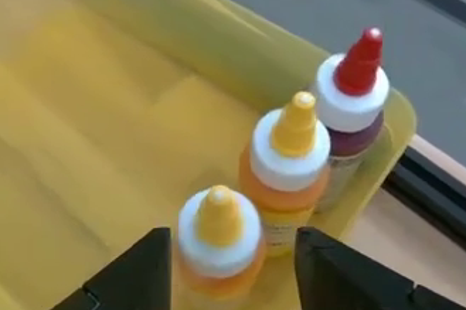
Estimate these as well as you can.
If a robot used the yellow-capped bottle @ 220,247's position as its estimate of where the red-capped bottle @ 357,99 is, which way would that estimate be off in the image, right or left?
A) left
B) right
A
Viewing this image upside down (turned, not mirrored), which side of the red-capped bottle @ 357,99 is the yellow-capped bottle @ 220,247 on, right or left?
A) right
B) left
A
